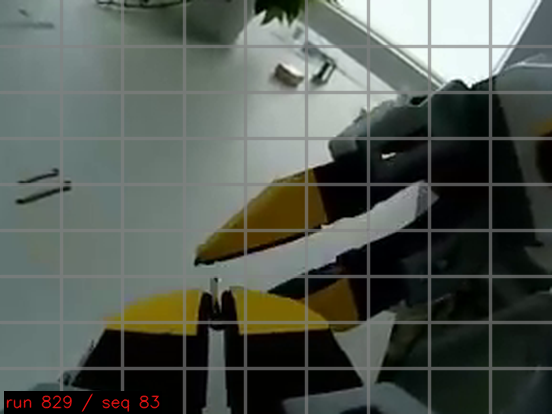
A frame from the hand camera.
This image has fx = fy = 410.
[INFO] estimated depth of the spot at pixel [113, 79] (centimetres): 44.9
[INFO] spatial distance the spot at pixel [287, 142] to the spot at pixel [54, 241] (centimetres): 42.4
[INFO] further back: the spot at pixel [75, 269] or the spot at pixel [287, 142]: spot at pixel [287, 142]
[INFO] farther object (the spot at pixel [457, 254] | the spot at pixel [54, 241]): spot at pixel [54, 241]
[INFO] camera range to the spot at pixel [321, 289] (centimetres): 14.2
